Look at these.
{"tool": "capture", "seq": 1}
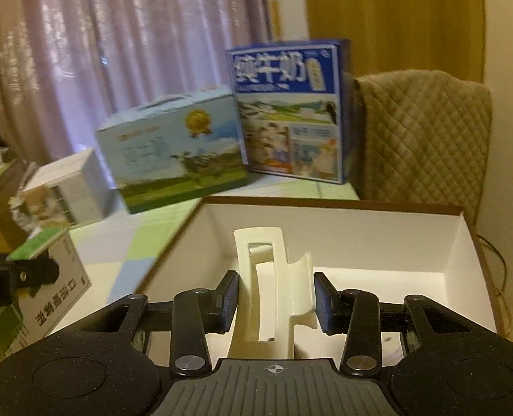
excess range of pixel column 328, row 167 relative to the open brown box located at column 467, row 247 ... 297 mm
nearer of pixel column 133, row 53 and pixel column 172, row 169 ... pixel column 172, row 169
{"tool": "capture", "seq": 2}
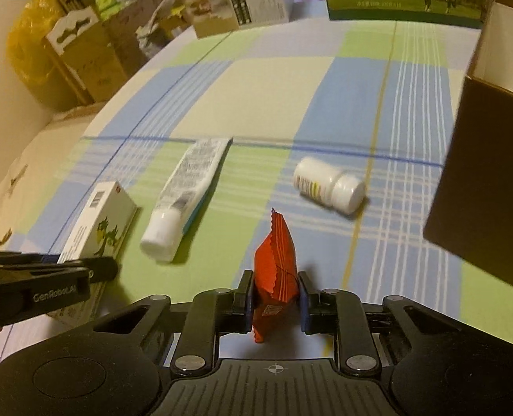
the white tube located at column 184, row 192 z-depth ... 232 mm
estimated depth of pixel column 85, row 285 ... 148 mm
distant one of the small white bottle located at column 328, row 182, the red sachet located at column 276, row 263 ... the small white bottle
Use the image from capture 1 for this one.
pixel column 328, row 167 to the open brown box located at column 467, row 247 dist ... 335 mm
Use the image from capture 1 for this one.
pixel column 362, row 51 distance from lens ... 558 mm
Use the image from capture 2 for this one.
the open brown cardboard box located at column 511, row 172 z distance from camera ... 90 mm
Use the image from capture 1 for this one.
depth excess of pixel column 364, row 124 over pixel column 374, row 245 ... 235 mm
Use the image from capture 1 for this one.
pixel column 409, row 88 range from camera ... 567 mm
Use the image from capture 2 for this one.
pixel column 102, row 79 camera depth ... 1025 mm
